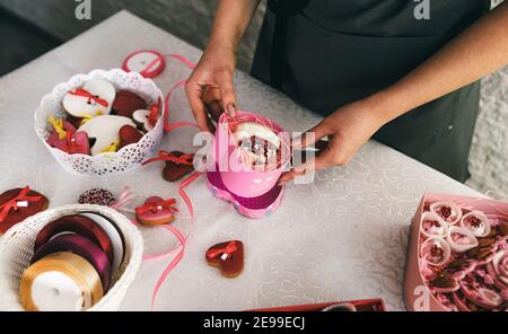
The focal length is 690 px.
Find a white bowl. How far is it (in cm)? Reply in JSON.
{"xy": [103, 159], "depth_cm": 108.5}
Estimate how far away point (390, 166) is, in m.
1.165
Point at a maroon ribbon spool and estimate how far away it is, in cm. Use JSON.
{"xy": [80, 251], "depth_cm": 92.8}
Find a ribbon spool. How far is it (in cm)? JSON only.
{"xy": [60, 284], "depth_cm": 91.9}
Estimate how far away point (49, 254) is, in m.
0.928
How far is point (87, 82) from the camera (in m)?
1.209
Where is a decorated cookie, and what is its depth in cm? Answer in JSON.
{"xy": [105, 132], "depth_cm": 113.5}
